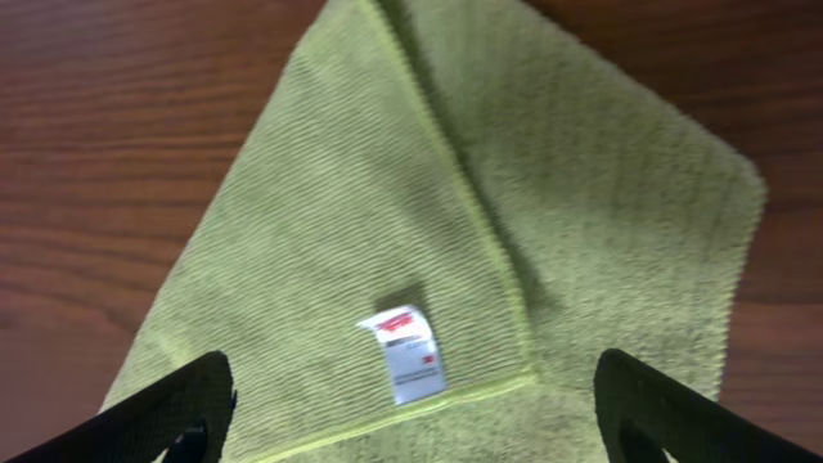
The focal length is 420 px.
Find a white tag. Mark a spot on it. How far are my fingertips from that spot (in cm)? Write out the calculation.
Where the fingertips would meet: pixel (406, 382), depth ≈ 9.5 cm
White tag: pixel (399, 326), depth ≈ 16.7 cm
Ahead = object depth − fingertip depth = 16.7 − 9.5 = 7.2 cm
Right of the fingertips ≈ -0.3 cm
Down from the fingertips ≈ 0.4 cm
Distance = √(ahead² + right² + down²) = √(7.2² + (-0.3)² + 0.4²) = 7.2 cm
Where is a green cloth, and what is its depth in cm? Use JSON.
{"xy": [467, 179], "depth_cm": 15.7}
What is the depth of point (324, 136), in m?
0.170
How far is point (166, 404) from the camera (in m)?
0.073
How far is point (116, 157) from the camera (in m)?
0.197
